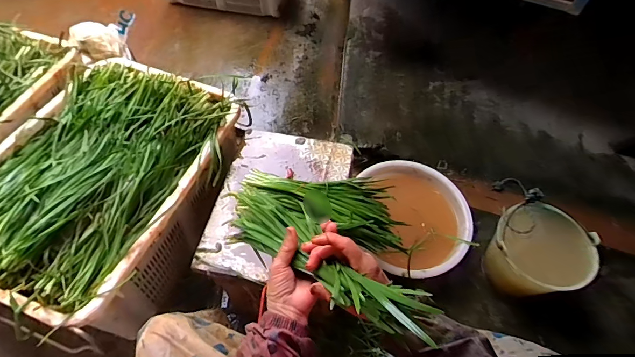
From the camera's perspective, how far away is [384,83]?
1664mm

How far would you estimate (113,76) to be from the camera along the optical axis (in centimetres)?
100.7

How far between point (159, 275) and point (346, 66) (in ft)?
4.042

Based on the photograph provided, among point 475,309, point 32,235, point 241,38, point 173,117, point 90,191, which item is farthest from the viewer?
point 241,38

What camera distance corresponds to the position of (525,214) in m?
1.017

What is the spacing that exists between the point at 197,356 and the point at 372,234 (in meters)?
0.485

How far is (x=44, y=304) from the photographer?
2.308 feet

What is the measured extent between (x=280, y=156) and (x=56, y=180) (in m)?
0.525

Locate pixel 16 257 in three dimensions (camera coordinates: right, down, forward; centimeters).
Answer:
(-58.8, 15.4, 72.2)

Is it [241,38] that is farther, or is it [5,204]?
[241,38]

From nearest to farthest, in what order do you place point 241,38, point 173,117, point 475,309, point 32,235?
point 32,235, point 173,117, point 475,309, point 241,38

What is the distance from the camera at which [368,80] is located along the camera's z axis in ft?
5.446

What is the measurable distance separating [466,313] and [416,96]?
2.990 ft

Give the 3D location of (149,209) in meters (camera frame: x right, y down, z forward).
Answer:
(-0.390, 0.073, 0.857)

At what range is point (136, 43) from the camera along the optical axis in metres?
1.658

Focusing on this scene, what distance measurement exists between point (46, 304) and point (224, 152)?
52.4 centimetres

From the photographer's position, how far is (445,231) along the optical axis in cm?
121.4

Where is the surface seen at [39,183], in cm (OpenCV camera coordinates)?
(-62.5, 1.2, 83.1)

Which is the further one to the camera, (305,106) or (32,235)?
(305,106)

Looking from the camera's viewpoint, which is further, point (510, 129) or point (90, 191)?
point (510, 129)

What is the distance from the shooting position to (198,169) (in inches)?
34.47

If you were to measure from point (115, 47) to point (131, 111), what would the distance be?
30.7 centimetres

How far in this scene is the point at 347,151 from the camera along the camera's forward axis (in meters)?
1.031
